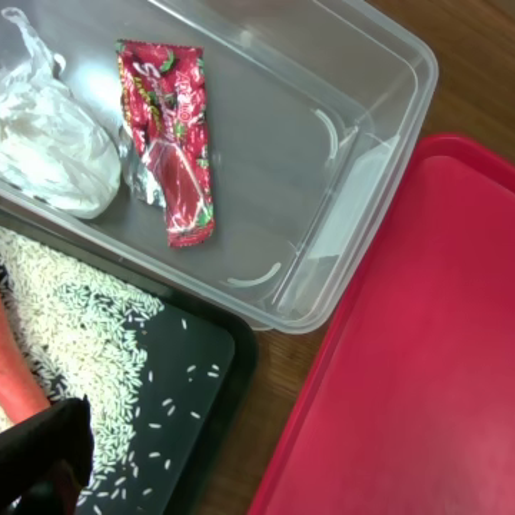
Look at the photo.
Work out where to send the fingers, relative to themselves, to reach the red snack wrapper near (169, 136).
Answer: left by 10.0 cm, then up by 0.9 cm, then forward by 24.1 cm
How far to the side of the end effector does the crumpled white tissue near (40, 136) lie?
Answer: left by 15.7 cm
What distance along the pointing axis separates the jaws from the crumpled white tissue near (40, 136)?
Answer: 19.3 cm
